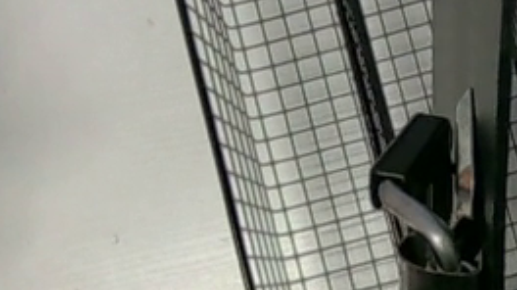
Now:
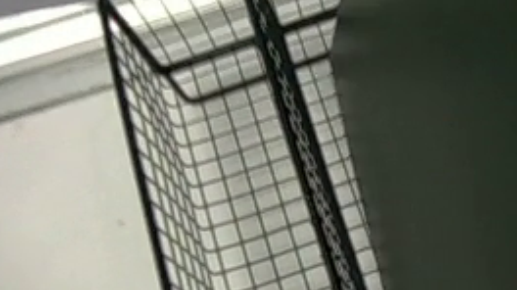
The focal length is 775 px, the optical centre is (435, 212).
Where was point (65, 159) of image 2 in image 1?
out of view
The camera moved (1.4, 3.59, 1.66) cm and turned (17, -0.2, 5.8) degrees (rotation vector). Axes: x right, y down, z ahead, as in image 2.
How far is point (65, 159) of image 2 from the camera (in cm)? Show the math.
In image 1: out of view, so can't triangulate
Depth by eye ≈ 47.3 cm
